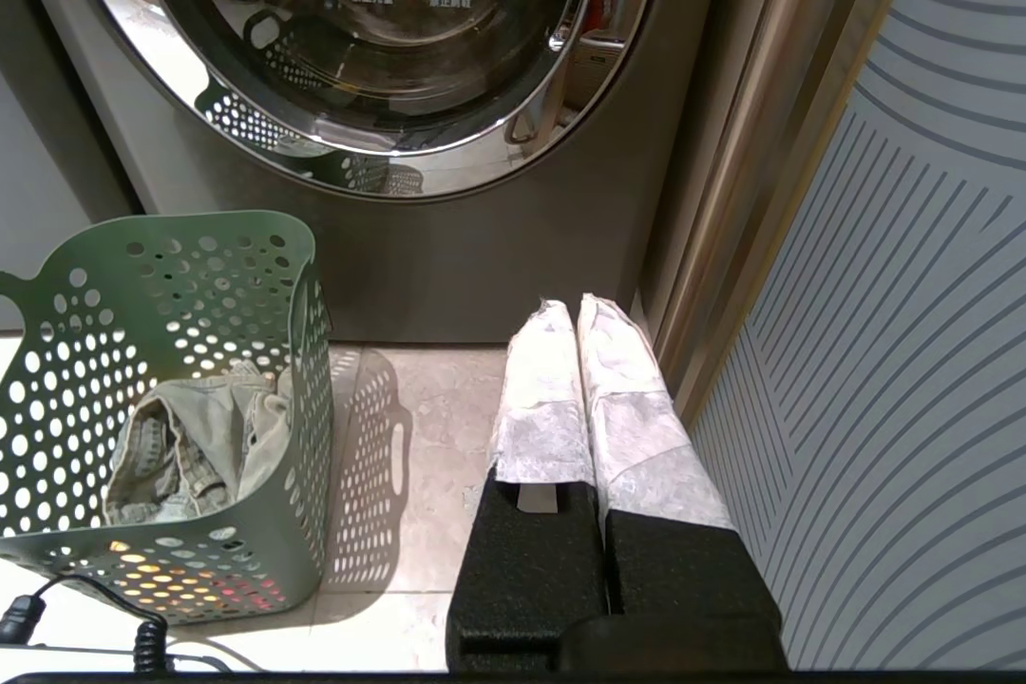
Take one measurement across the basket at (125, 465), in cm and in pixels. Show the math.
Physical span ≈ 39.3 cm
Edge pixels: (122, 217), (128, 600)
Span in the image = √((128 - 122)² + (600 - 217)²) = 383 px
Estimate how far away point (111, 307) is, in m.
0.681
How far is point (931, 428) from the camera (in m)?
0.306
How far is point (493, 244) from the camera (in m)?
0.716
